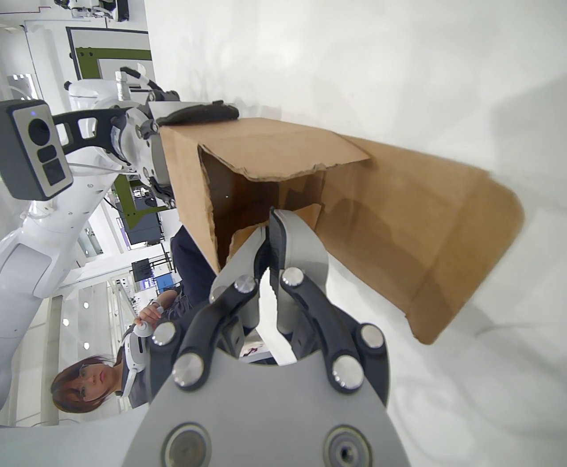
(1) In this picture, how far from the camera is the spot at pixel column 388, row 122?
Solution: Maybe 0.098 metres.
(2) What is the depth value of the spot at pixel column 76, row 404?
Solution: Approximately 0.633 metres.
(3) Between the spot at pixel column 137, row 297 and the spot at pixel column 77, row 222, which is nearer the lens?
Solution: The spot at pixel column 77, row 222 is the nearer one.
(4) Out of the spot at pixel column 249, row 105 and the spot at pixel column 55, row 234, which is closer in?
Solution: The spot at pixel column 249, row 105, by the look of it.
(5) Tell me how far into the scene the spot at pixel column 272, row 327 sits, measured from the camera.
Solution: The depth is 0.315 metres.
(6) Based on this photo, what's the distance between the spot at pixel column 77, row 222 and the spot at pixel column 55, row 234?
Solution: Roughly 0.039 metres in a straight line.
